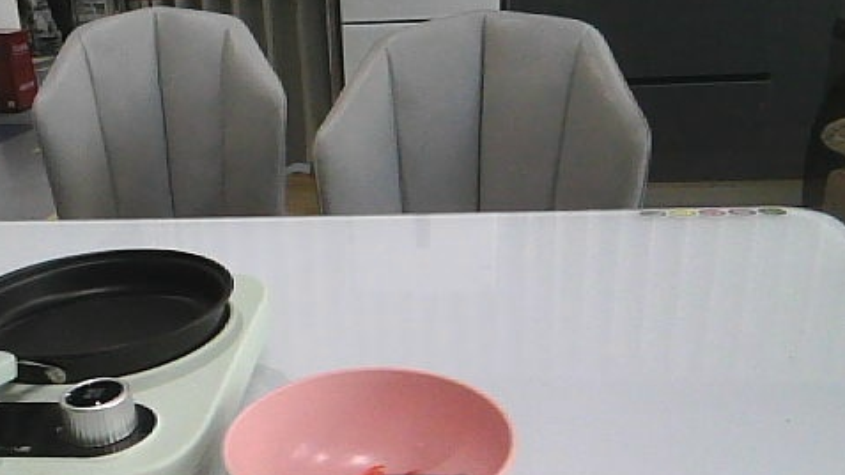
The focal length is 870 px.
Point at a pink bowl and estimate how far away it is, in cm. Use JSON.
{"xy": [323, 428], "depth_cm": 44.3}
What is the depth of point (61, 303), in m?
0.57
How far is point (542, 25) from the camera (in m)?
1.31
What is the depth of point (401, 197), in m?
1.36
